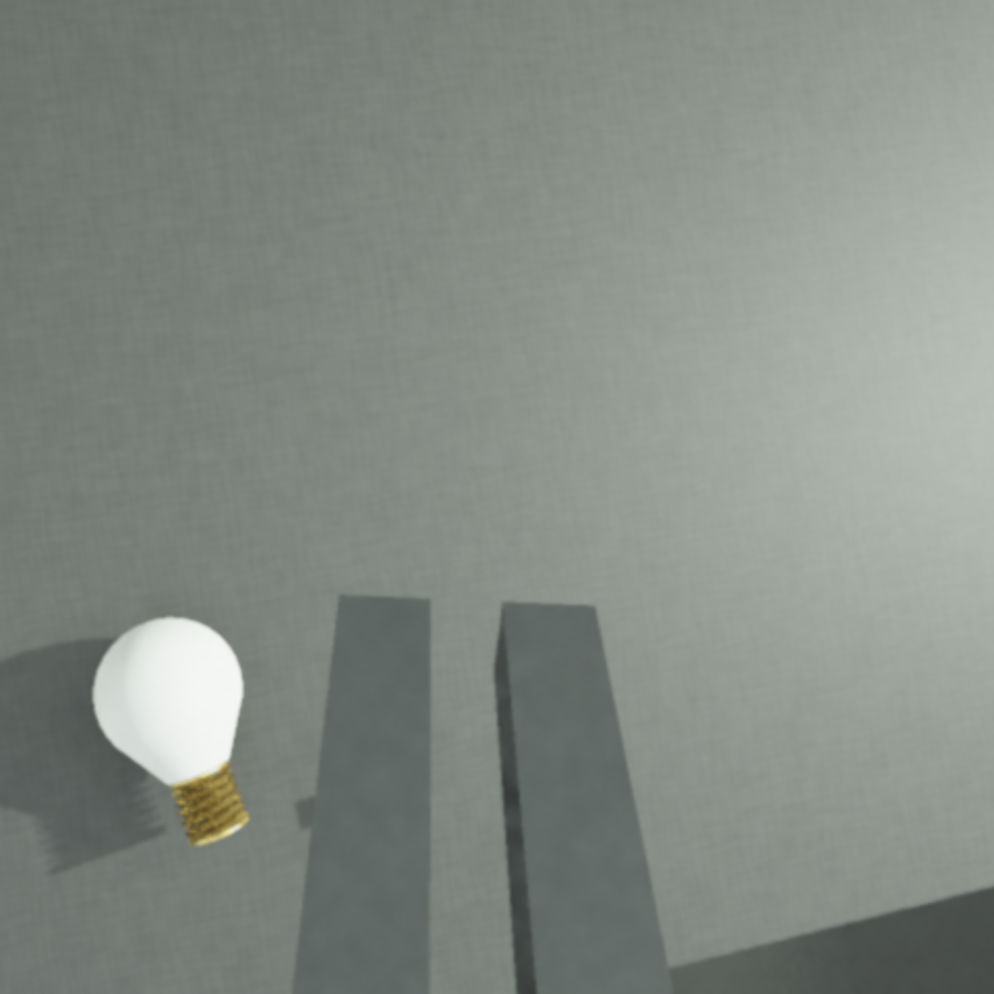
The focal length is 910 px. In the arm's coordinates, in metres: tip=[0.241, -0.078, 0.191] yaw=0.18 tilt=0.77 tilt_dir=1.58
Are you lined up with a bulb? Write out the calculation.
Bulb: pixel (177, 717)
Going straight down, the gripper lands at: (323, 601)
Gap right in the picture ≈ -0.057 m
Gap up in the picture ≈ -0.045 m
Picture right, in the arm's axes = (cos(yaw), sin(yaw)) = (cos(0.18), sin(0.18)) = (0.984, 0.179)
Picture up, in the arm's axes = (-sin(yaw), cos(yaw)) = (-0.179, 0.984)
Move = gap right × picture right + gap up × picture up = -0.057 × (0.984, 0.179) + (-0.045) × (-0.179, 0.984) = (-0.048, -0.054) m
New position = tip + move = (0.241, -0.078) + (-0.048, -0.054) = (0.193, -0.132) m
Distance to move = √((-0.048)² + (-0.054)²) = 0.072 m
Lined up (within 0.02 m)? 0.072 ≥ 0.02, so no
